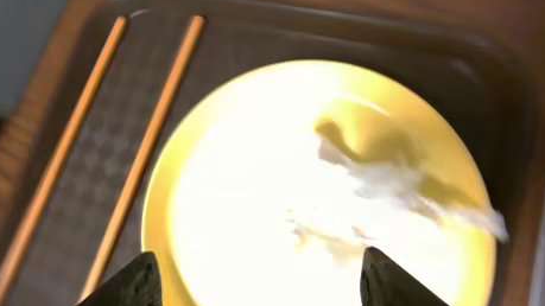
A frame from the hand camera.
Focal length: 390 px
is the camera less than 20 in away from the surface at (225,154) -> Yes.
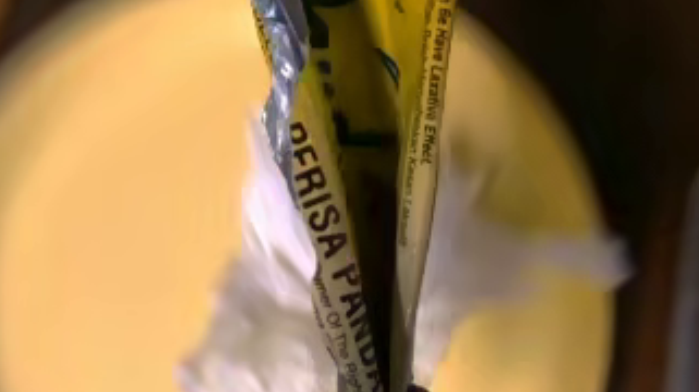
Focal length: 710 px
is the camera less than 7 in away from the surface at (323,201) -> Yes.
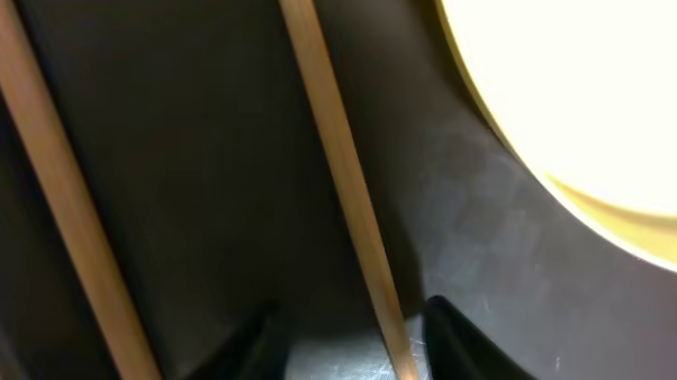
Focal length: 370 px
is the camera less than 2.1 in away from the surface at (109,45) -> No.
